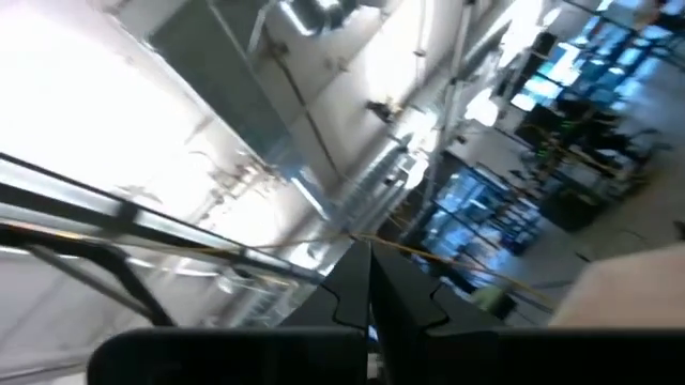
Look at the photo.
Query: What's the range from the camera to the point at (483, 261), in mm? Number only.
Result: 4368
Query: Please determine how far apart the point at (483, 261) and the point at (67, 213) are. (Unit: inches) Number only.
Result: 166.9
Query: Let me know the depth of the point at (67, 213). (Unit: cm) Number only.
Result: 133.5
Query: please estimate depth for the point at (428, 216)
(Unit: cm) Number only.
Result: 475.3
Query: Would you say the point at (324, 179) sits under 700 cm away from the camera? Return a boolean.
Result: True
